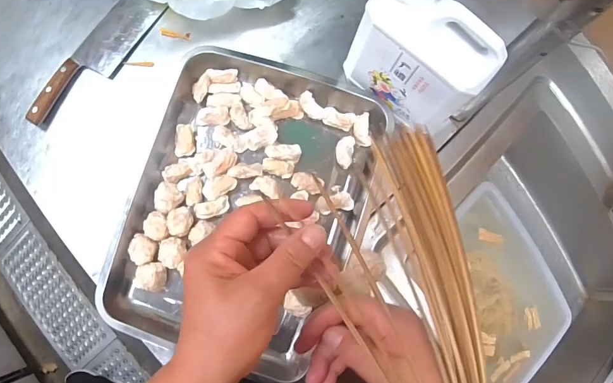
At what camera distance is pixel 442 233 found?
250mm

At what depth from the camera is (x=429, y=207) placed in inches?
9.96

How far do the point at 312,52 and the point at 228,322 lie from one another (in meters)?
0.465

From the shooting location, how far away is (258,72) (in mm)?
543

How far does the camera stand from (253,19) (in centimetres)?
57.4

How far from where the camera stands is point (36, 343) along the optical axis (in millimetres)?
1234

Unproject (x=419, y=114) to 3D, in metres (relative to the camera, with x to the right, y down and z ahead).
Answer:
(0.150, -0.103, 0.490)

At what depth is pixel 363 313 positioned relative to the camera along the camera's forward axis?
0.828 feet

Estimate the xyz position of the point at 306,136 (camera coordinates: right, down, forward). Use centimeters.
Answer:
(0.1, -7.6, 54.1)

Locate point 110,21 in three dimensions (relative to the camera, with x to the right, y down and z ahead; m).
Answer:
(-0.300, -0.295, 0.540)

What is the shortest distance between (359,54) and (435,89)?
0.367 feet

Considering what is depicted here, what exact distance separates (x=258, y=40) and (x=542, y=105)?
548 millimetres

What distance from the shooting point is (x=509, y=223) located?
0.732m

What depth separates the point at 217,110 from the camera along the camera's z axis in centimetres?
51.9

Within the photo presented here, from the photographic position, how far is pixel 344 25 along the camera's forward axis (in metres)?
0.591
